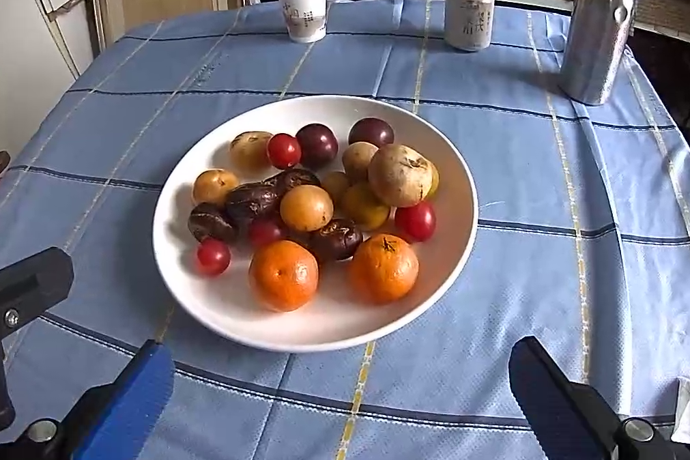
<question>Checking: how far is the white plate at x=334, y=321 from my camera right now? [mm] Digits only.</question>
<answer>282</answer>
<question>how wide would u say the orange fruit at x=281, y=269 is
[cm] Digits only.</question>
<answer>4.6</answer>
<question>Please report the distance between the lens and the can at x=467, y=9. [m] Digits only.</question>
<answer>0.466</answer>
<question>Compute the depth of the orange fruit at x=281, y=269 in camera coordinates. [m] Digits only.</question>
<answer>0.266</answer>
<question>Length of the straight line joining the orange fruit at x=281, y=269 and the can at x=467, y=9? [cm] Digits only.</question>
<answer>41.0</answer>
